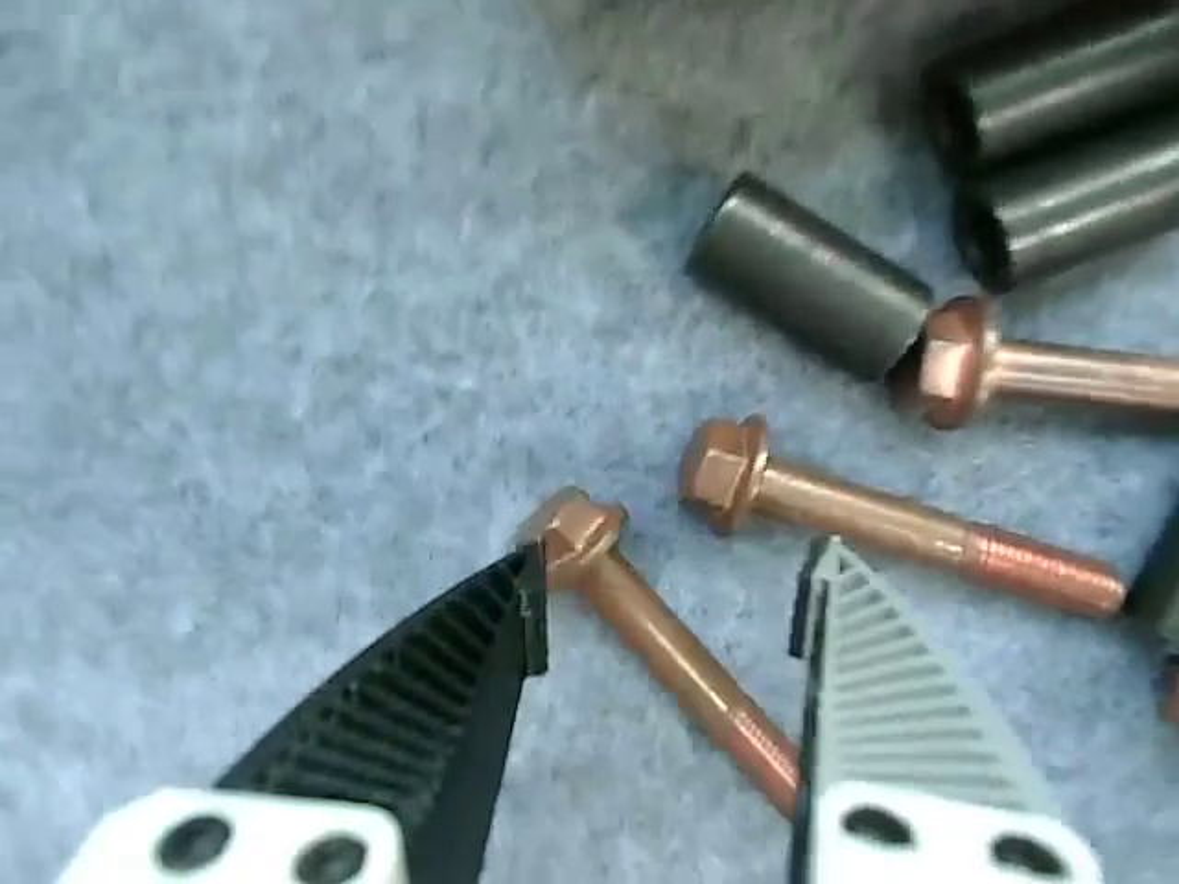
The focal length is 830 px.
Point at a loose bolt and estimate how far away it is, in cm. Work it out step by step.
Pixel: (649, 632)
Endpoints: (548, 499), (779, 812)
Size in the image = √((779 − 548)² + (812 − 499)²) = 389 px
Real size ≈ 7.0 cm
Distance = focal length × real size ÷ size in the image = 830 × 7.0 ÷ 389 = 14.9 cm
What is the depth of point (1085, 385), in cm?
12.5
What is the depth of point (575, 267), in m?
0.135
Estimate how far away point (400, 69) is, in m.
0.132
